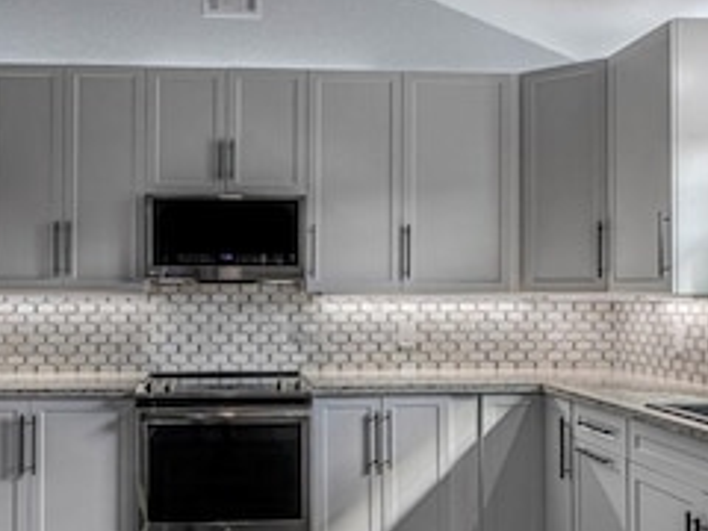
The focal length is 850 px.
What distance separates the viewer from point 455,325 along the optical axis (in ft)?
14.4

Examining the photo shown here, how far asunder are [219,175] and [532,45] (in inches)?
71.4

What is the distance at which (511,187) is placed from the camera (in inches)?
163

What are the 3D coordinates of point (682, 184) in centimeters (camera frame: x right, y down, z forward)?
(127, -30, 349)

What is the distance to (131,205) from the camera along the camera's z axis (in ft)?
12.6

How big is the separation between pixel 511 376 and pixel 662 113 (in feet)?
4.56

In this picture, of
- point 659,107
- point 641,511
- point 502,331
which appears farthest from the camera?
point 502,331

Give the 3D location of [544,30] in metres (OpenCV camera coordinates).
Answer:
(0.92, -1.15, 4.41)

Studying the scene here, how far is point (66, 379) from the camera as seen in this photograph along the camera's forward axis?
3835mm

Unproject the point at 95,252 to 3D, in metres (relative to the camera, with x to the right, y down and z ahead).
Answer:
(-1.20, -0.05, 3.81)

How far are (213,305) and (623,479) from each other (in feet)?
6.71

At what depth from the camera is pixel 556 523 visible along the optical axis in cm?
362

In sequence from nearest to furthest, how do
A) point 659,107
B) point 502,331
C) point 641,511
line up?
point 641,511
point 659,107
point 502,331

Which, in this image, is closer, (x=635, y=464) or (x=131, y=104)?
(x=635, y=464)

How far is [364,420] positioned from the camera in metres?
3.64

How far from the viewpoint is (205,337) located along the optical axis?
4.13 m

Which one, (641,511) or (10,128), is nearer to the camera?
(641,511)

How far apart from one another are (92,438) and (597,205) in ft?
7.99

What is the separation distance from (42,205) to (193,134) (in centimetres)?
76

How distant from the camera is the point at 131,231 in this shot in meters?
3.83

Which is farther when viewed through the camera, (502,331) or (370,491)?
(502,331)

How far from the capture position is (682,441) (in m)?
2.71

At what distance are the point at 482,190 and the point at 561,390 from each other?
106cm
